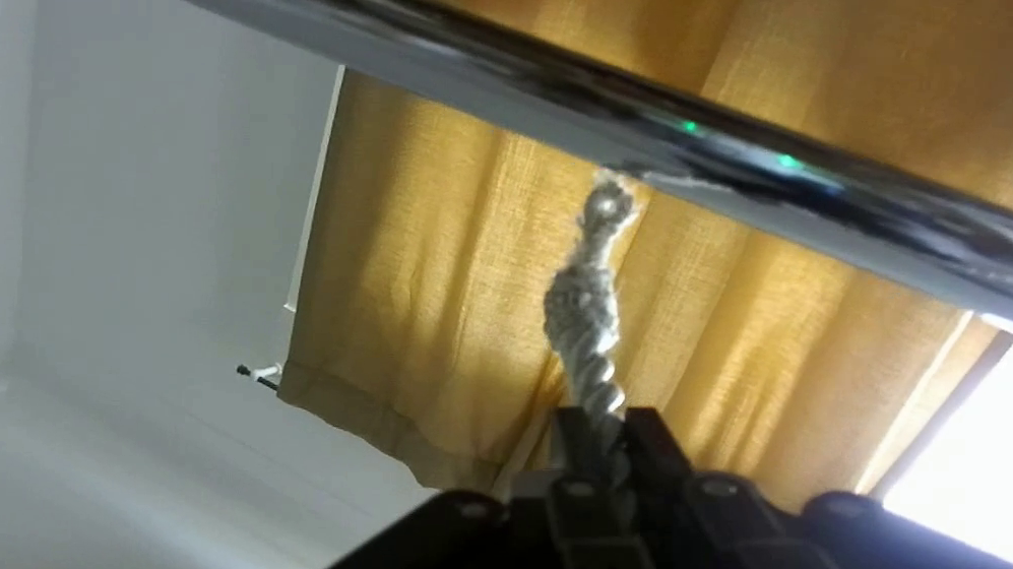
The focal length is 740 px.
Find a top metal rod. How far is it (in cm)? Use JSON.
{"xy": [828, 172], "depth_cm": 18.1}
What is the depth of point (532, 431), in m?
1.116
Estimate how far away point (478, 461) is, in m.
1.150
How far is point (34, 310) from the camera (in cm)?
168.5
